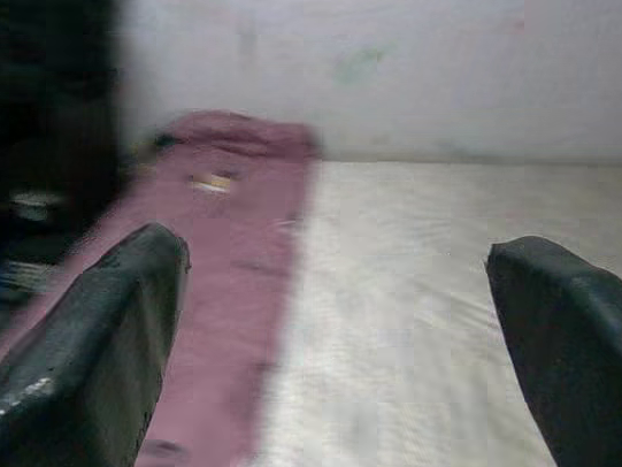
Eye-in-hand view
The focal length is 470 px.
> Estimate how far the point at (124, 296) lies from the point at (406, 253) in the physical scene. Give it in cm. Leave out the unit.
88.9
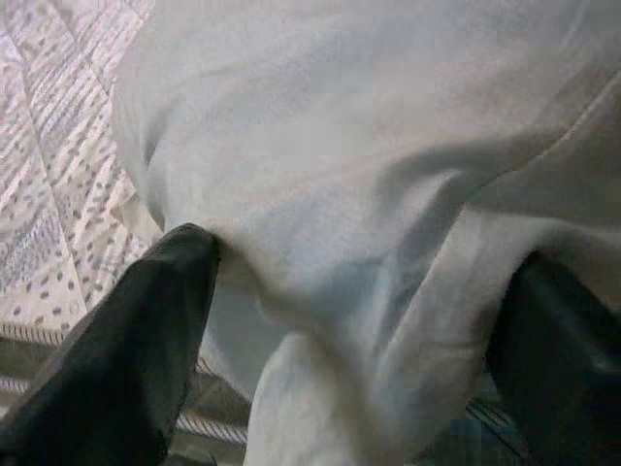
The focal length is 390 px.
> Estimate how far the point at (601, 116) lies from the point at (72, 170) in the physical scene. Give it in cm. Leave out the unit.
42.8
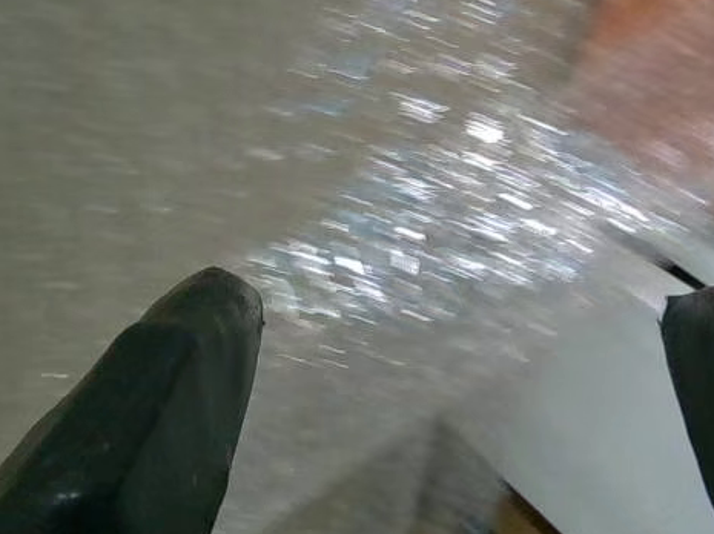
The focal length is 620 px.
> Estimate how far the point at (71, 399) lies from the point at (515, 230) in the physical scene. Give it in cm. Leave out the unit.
10.9
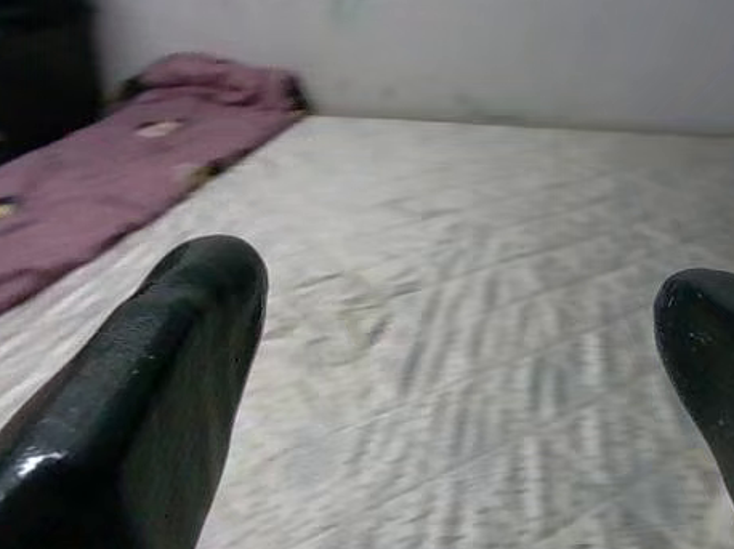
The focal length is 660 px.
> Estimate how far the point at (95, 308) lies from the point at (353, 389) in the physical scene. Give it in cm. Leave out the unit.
39.0
